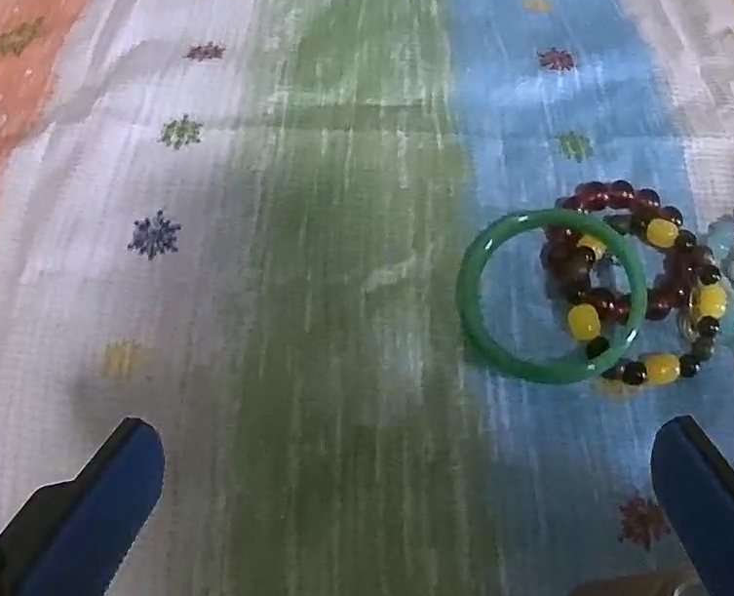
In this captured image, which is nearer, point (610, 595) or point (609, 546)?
point (610, 595)

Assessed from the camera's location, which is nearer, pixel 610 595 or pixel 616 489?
pixel 610 595

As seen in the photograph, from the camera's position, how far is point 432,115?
273mm

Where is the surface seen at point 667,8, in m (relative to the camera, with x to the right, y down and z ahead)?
(0.193, -0.186, 0.319)

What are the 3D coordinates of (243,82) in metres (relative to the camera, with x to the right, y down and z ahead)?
(-0.063, -0.106, 0.280)

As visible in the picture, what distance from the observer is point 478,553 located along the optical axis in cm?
18.4

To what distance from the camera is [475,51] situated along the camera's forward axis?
0.965 feet

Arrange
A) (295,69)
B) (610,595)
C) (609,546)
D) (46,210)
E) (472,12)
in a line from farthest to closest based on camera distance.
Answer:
1. (472,12)
2. (295,69)
3. (46,210)
4. (609,546)
5. (610,595)

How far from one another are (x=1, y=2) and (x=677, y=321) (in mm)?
443

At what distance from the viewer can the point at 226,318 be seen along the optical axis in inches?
8.73

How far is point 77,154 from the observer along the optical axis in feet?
0.836

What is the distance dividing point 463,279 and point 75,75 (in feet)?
0.754

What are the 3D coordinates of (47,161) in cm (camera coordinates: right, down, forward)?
(-15.4, -6.2, 25.2)

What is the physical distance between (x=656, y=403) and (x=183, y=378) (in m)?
0.178

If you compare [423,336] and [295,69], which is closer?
[423,336]

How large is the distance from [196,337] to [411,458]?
90mm

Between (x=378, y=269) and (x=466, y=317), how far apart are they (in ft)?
0.128

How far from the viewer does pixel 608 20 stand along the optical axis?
0.310 meters

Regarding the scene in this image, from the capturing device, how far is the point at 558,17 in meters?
0.309

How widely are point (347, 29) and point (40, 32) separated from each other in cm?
18.9

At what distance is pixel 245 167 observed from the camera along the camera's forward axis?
0.843 feet

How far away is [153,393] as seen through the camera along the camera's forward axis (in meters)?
0.205

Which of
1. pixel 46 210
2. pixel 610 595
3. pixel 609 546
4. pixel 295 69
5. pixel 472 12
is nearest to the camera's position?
pixel 610 595
